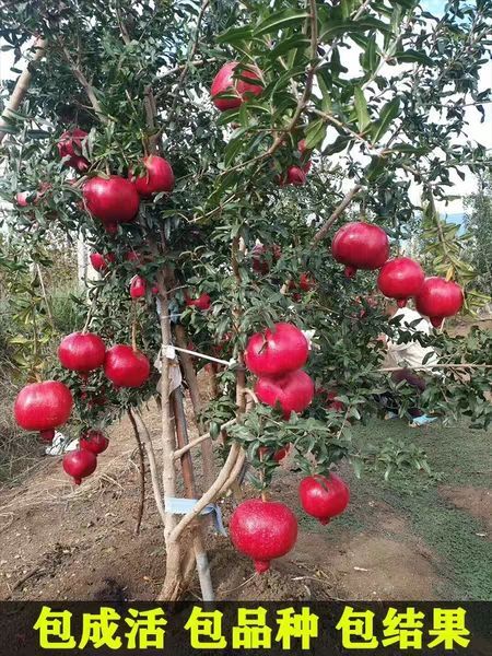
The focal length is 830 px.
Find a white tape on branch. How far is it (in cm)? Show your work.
Location: (196, 354)
Edge pixels: (165, 348), (235, 363)
Apparent size = sqrt((235 - 165)**2 + (363 - 348)**2) = 72 px
Physical size ~ 12.5 cm
Distance from the camera = focal length * physical size / apparent size = 830 * 12.5 / 72 = 144.1 cm
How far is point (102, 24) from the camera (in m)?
1.39
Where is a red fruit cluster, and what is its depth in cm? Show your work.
Location: (395, 271)
Edge pixels: (336, 233), (457, 312)
Apparent size = sqrt((457 - 336)**2 + (312 - 233)**2) = 145 px
Physical size ~ 20.8 cm
Distance from the camera = focal length * physical size / apparent size = 830 * 20.8 / 145 = 119.1 cm
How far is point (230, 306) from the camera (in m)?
1.21
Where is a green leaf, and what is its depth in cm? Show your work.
Location: (281, 21)
Edge pixels: (254, 32), (308, 12)
Apparent size = sqrt((308 - 254)**2 + (32 - 12)**2) = 58 px
Physical size ~ 6.3 cm
Distance from the camera = focal length * physical size / apparent size = 830 * 6.3 / 58 = 90.2 cm
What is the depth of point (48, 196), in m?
1.19
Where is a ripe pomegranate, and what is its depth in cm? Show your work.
Location: (262, 530)
Edge pixels: (242, 503), (282, 554)
Apparent size = sqrt((282 - 242)**2 + (554 - 503)**2) = 65 px
Physical size ~ 9.2 cm
Distance from the camera = focal length * physical size / apparent size = 830 * 9.2 / 65 = 117.5 cm
